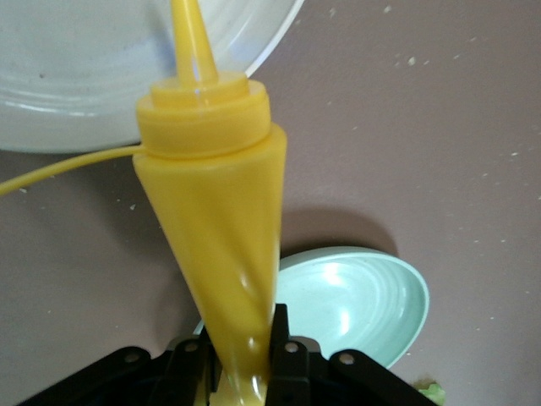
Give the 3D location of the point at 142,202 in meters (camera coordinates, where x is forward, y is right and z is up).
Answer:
(0.178, -0.071, 0.001)

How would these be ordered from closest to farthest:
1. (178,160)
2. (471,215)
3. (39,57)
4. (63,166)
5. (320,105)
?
(178,160) < (39,57) < (63,166) < (320,105) < (471,215)

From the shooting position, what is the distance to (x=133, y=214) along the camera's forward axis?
18.0 cm

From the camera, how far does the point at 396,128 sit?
198mm

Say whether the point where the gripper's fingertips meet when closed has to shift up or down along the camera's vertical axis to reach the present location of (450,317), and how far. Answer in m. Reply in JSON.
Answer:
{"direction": "down", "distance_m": 0.061}

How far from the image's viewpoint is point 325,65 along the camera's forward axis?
16.6 centimetres

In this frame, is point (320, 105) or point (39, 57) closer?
point (39, 57)

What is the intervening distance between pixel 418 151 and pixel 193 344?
177 mm

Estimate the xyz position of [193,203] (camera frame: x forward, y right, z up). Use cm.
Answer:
(10.2, -2.5, 0.0)

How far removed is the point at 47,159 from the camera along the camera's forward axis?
15.3 centimetres

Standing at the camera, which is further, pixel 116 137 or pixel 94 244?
pixel 94 244

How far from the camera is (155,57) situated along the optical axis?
0.137 m

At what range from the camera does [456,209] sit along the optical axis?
0.833ft

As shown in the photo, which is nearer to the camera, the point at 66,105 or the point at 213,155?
the point at 213,155

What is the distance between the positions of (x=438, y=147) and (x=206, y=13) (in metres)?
0.164

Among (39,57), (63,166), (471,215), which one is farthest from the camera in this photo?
(471,215)

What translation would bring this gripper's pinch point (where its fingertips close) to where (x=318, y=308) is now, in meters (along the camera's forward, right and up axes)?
(0.096, 0.047, -0.023)

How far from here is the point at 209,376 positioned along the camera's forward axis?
4.81 inches

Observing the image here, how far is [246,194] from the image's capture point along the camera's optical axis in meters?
0.108

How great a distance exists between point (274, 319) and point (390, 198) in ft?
0.425

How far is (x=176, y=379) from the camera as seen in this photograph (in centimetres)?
9.4

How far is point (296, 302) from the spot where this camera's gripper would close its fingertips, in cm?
8.9

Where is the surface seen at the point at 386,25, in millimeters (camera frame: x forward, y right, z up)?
(163, 57, 90)

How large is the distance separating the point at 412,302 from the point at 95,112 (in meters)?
0.261

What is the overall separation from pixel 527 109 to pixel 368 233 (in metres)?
0.134

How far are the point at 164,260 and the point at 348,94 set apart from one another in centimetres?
14.6

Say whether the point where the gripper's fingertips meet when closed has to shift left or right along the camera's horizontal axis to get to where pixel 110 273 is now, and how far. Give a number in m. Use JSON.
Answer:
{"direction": "left", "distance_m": 0.087}
